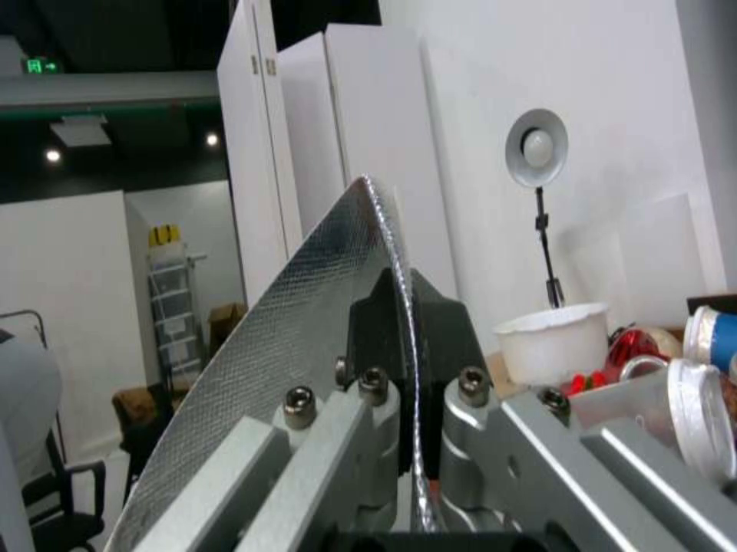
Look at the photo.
For this image, is pixel (x=246, y=68) less than 2 m away from the camera?
a. Yes
b. No
a
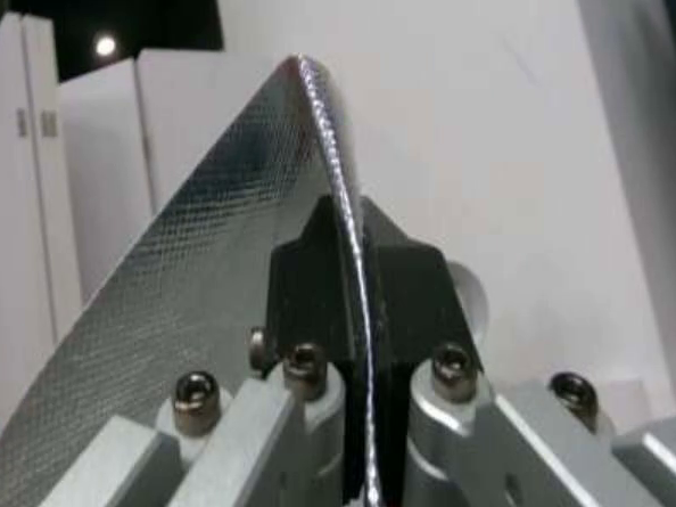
For this image, is pixel (x=29, y=255) less than 0.68 m away from the camera?
a. No
b. Yes
a
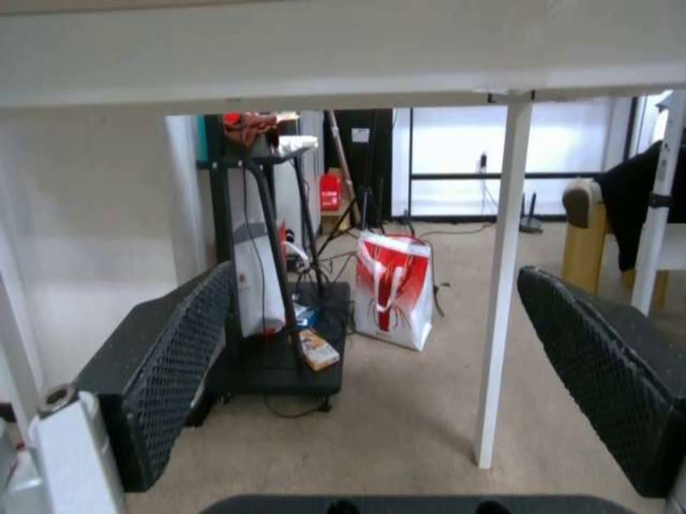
For this image, is pixel (x=632, y=52) less than 0.5 m away from the camera?
a. No
b. Yes
b
